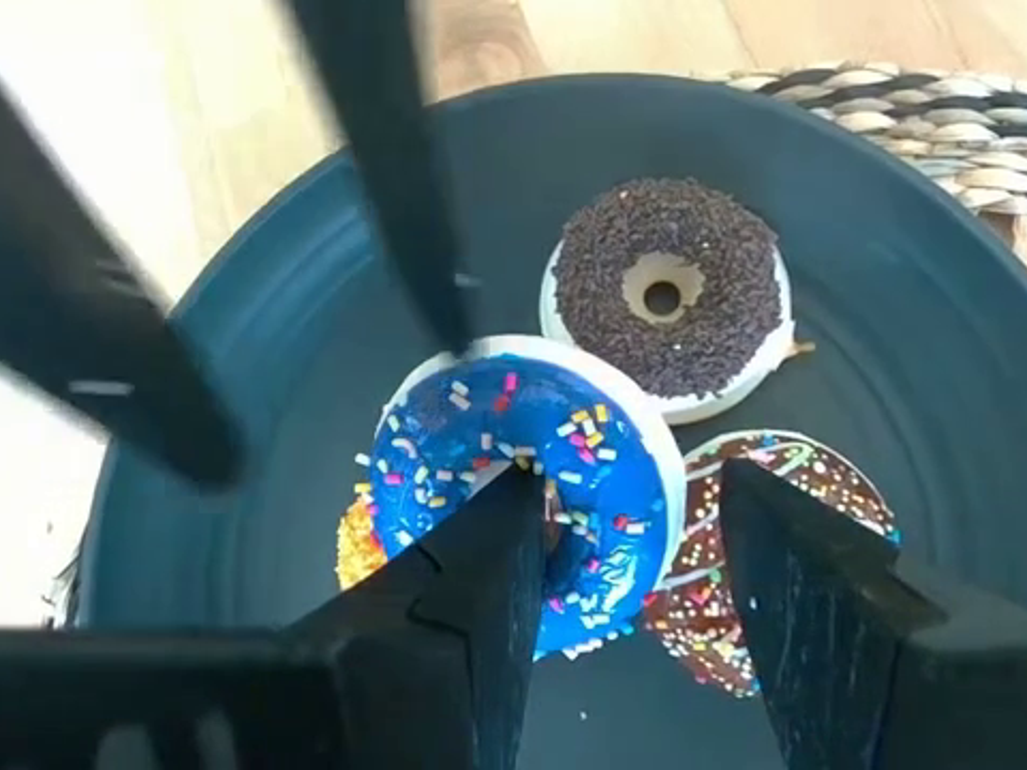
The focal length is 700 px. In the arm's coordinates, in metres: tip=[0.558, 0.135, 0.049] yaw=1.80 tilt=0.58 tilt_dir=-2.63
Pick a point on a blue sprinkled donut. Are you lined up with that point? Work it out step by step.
Blue sprinkled donut: pixel (497, 409)
Where the gripper would land: (641, 499)
Error right in the picture ≈ -0.018 m
Error up in the picture ≈ 0.012 m
Picture right, in the arm's axes = (cos(yaw), sin(yaw)) = (cos(1.80), sin(1.80)) = (-0.227, 0.974)
Picture up, in the arm's axes = (-sin(yaw), cos(yaw)) = (-0.974, -0.227)
Move = error right · picture right + error up · picture up = -0.018 · (-0.227, 0.974) + 0.012 · (-0.974, -0.227) = (-0.008, -0.020) m
Target = tip + move = (0.558, 0.135) + (-0.008, -0.020) = (0.550, 0.115) m
Length of the move = √((-0.008)² + (-0.020)²) = 0.022 m
Lined up (within 0.02 m)? 0.022 ≥ 0.02, so no
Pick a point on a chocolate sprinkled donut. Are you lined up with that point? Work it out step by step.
Chocolate sprinkled donut: pixel (692, 612)
Where the gripper would land: (641, 499)
Error right in the picture ≈ 0.008 m
Error up in the picture ≈ -0.019 m
Picture right, in the arm's axes = (cos(yaw), sin(yaw)) = (cos(1.80), sin(1.80)) = (-0.227, 0.974)
Picture up, in the arm's axes = (-sin(yaw), cos(yaw)) = (-0.974, -0.227)
Move = error right · picture right + error up · picture up = 0.008 · (-0.227, 0.974) + (-0.019) · (-0.974, -0.227) = (0.017, 0.012) m
Target = tip + move = (0.558, 0.135) + (0.017, 0.012) = (0.575, 0.147) m
Length of the move = √(0.017² + 0.012²) = 0.021 m
Lined up (within 0.02 m)? 0.021 ≥ 0.02, so no
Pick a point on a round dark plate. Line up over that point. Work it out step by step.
Round dark plate: pixel (948, 388)
Where the gripper would land: (641, 499)
Error right in the picture ≈ 0.057 m
Error up in the picture ≈ 0.022 m
Picture right, in the arm's axes = (cos(yaw), sin(yaw)) = (cos(1.80), sin(1.80)) = (-0.227, 0.974)
Picture up, in the arm's axes = (-sin(yaw), cos(yaw)) = (-0.974, -0.227)
Move = error right · picture right + error up · picture up = 0.057 · (-0.227, 0.974) + 0.022 · (-0.974, -0.227) = (-0.034, 0.051) m
Target = tip + move = (0.558, 0.135) + (-0.034, 0.051) = (0.524, 0.186) m
Length of the move = √((-0.034)² + 0.051²) = 0.061 m
Lined up already (within 0.02 m)? 0.061 ≥ 0.02, so no
